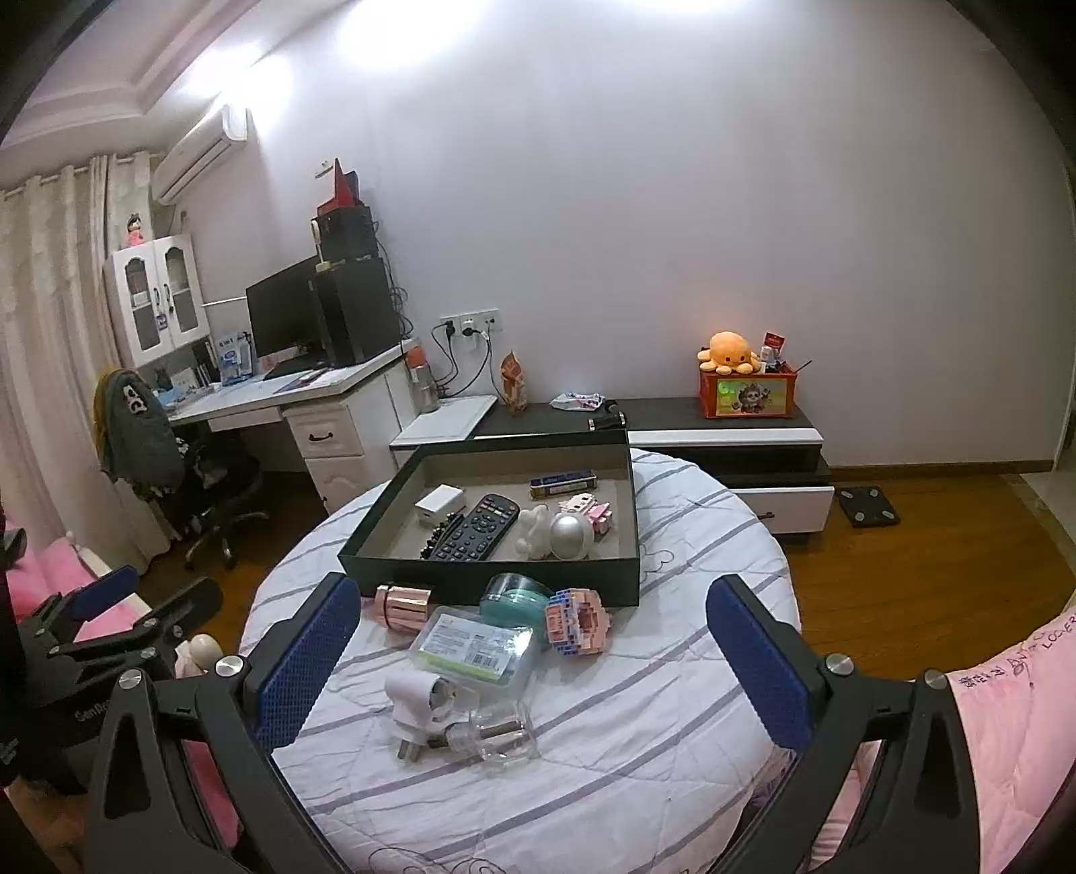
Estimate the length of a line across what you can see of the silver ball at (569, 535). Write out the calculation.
True size ≈ 4.1 cm
Opposite edges: (549, 535), (594, 535)
Apparent size = 594 − 549 = 45 px
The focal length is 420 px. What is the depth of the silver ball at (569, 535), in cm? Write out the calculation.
Distance from the camera = focal length × true size / apparent size = 420 × 4.1 / 45 = 38.3 cm
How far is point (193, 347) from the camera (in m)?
1.874
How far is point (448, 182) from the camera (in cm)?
129.0
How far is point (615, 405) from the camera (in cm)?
143.3
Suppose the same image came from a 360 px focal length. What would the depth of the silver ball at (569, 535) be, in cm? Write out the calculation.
Distance from the camera = focal length × true size / apparent size = 360 × 4.1 / 45 = 32.8 cm
